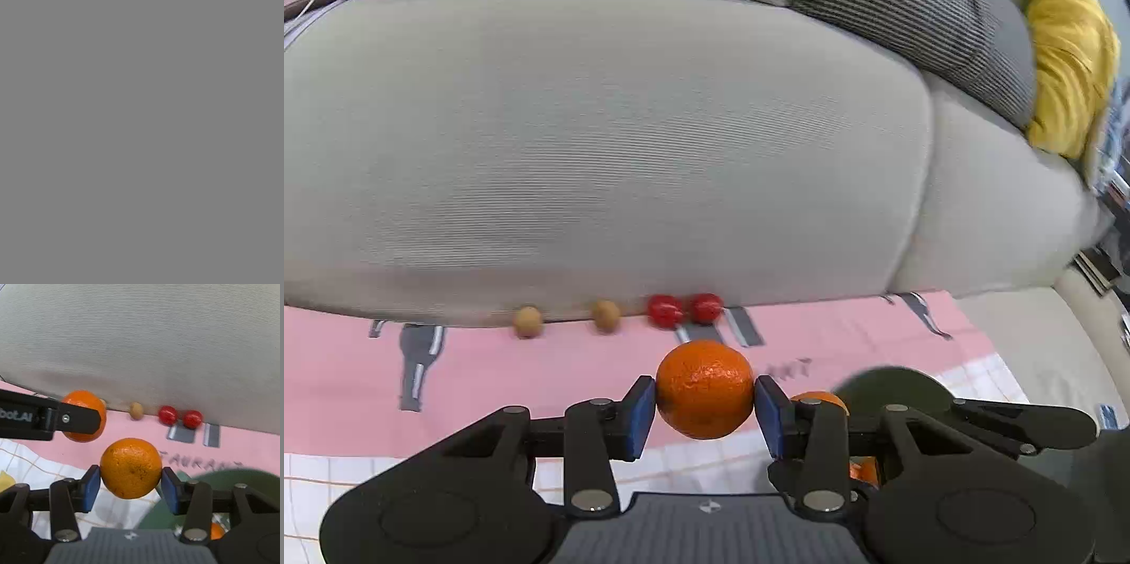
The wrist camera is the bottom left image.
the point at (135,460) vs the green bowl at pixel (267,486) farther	the green bowl at pixel (267,486)
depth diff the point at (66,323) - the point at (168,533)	11.5 inches
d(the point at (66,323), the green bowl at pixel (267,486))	15.3 inches
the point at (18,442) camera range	13.0 inches
